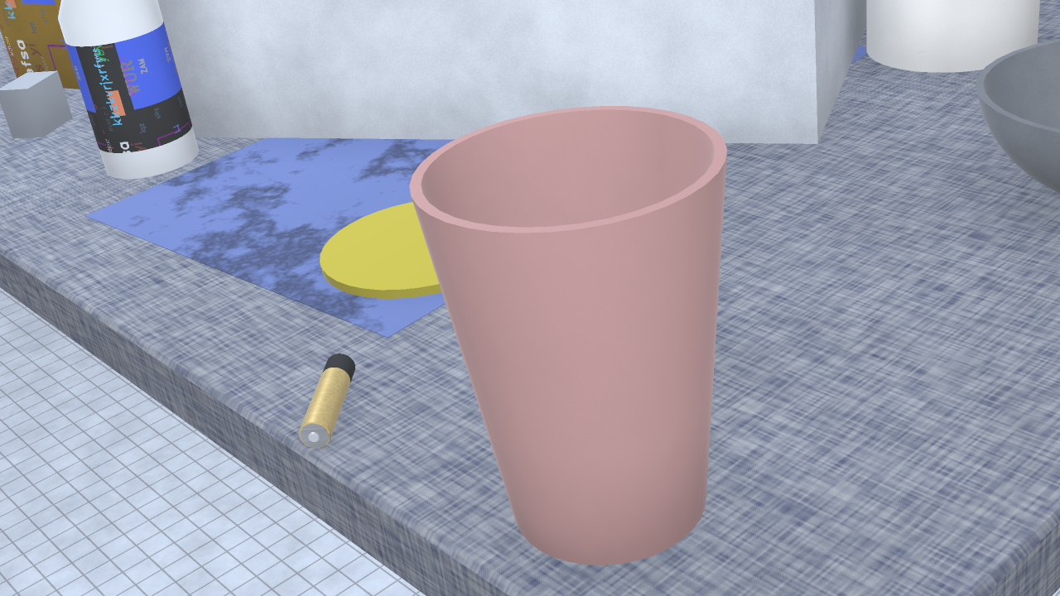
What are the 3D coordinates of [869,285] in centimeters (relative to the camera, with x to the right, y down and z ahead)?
(12.5, -0.4, 45.5)

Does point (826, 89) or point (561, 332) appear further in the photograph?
point (826, 89)

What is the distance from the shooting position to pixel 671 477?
1.078 feet

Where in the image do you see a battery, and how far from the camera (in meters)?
[327, 401], 0.415 meters

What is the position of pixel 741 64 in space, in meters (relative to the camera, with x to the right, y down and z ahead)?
(0.098, -0.108, 0.573)

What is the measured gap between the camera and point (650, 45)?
0.58 m

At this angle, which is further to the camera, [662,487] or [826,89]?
[826,89]

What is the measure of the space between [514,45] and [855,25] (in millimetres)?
199

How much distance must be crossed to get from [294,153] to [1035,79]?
0.37m

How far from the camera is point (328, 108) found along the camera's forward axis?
665 millimetres

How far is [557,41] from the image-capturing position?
599 mm

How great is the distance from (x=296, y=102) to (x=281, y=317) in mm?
210

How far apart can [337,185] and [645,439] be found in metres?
0.33

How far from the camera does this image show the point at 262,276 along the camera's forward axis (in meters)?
0.53

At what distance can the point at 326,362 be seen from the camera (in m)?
0.44

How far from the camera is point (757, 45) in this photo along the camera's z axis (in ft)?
1.86

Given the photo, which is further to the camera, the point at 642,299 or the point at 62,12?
the point at 62,12

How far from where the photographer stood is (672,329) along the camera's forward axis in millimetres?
303
